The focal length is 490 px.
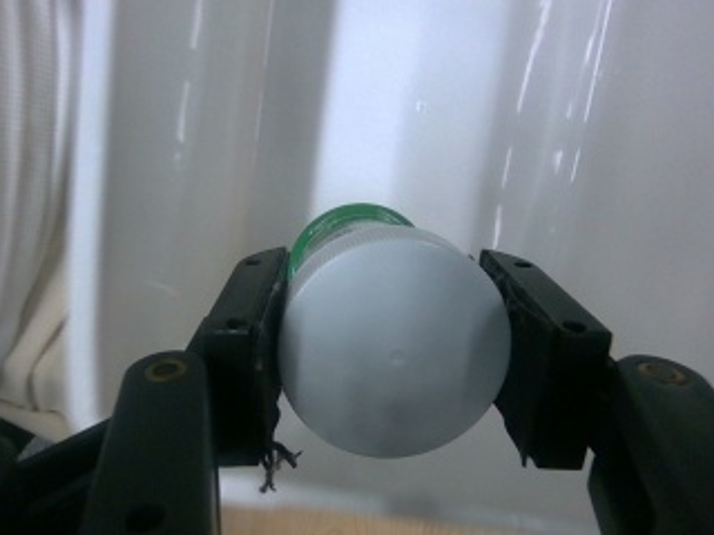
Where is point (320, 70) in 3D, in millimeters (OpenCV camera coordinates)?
(-17, -91, 222)

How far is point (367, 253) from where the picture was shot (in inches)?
3.10

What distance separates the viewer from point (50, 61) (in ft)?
0.758

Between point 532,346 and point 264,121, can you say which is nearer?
point 532,346

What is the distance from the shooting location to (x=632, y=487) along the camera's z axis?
0.063m

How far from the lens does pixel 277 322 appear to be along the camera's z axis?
0.291ft

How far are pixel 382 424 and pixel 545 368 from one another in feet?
0.093

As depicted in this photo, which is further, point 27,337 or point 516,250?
point 27,337

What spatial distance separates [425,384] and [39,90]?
25.1 cm

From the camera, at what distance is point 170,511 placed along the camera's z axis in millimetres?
46

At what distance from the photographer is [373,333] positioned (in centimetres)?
8.0

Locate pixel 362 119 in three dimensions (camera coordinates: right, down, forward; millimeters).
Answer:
(2, -69, 227)

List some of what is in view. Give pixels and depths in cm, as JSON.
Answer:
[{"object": "capped jar", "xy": [393, 344], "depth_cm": 8.1}]

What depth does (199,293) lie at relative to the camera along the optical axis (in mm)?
241

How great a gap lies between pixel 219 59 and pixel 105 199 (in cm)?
8.7

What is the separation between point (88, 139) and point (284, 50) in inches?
4.12

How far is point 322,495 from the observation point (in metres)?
0.263
